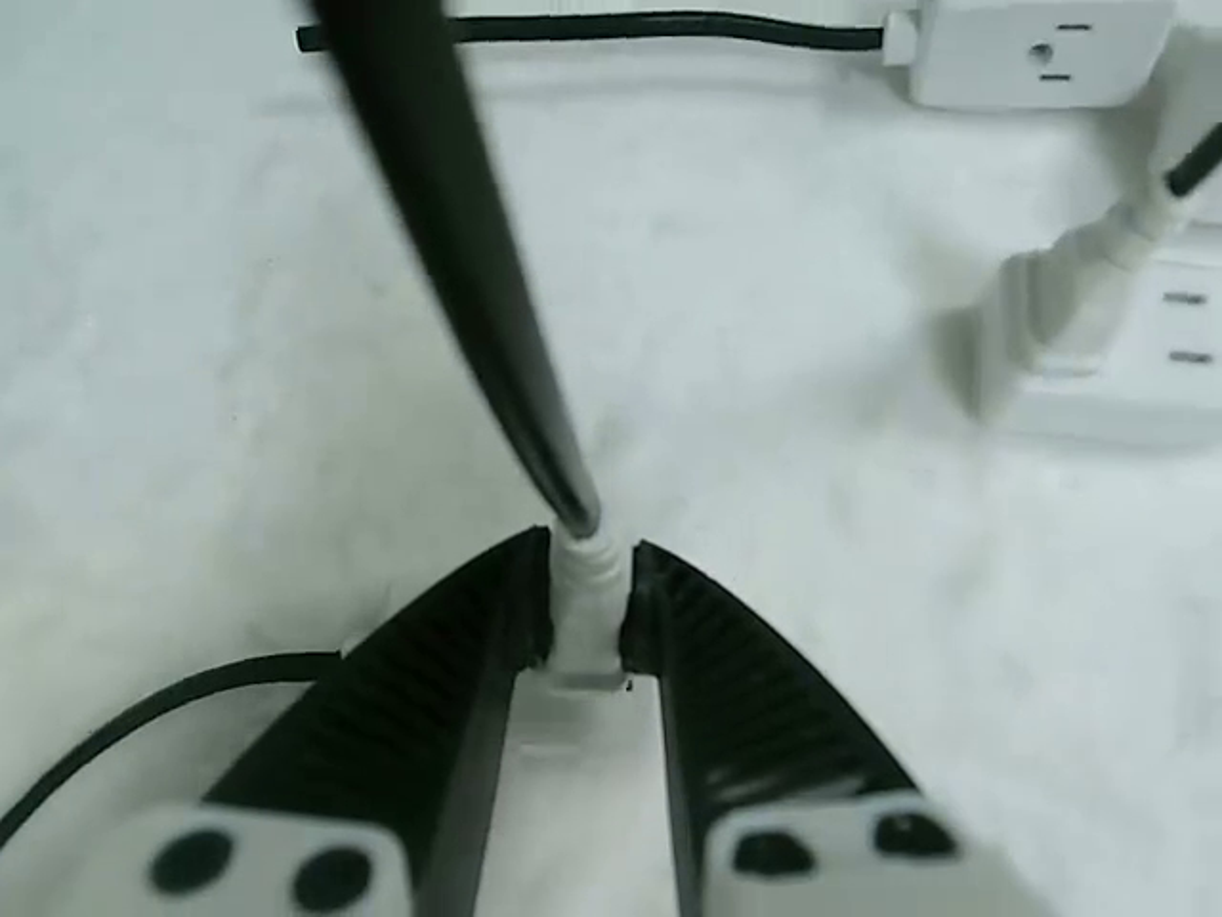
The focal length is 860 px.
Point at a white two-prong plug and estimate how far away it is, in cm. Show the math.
Location: (583, 621)
Edges: (551, 602), (626, 605)
Size in the image = √((626 − 551)² + (605 − 602)²) = 75 px
Real size ≈ 1.1 cm
Depth = focal length × real size ÷ size in the image = 860 × 1.1 ÷ 75 = 12.6 cm
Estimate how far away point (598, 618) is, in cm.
12.4
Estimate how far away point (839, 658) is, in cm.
15.7
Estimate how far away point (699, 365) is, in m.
0.181
